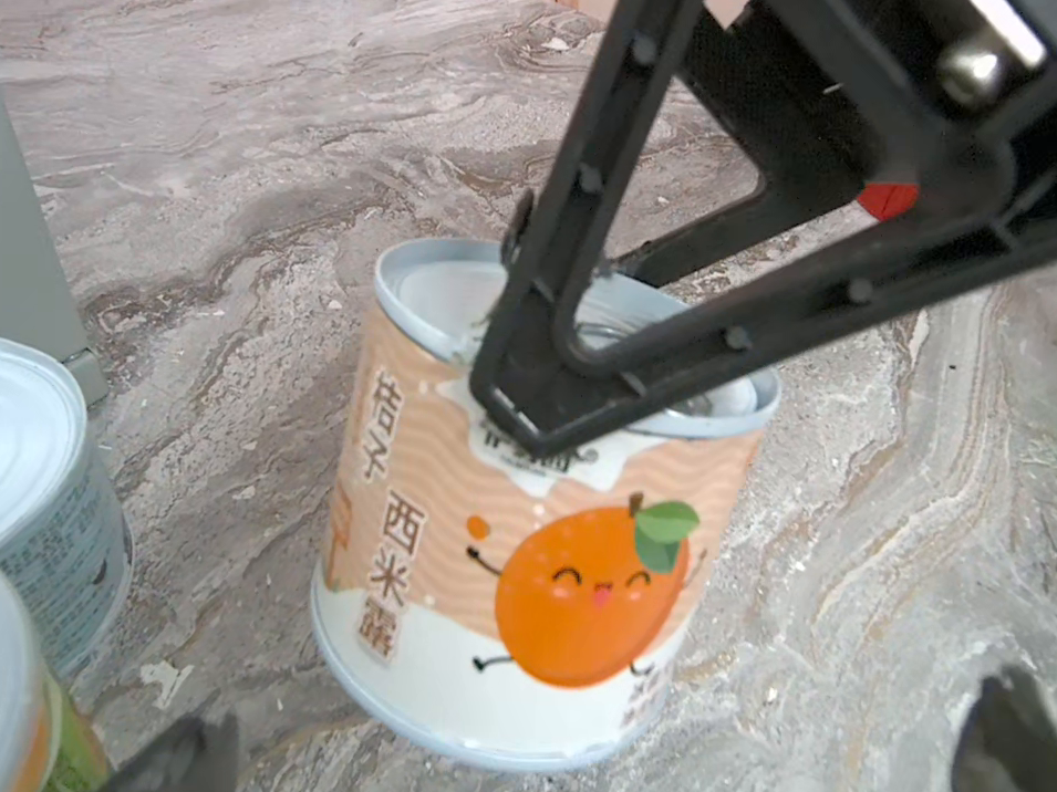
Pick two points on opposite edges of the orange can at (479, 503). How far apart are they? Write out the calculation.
Physical span ≈ 6.5 cm
Endpoints: (342, 450), (702, 589)
Span in pixels = √((702 - 342)² + (589 - 450)²) = 386 px
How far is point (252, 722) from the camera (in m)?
0.208
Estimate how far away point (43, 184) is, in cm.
35.0
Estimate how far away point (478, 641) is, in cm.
11.6
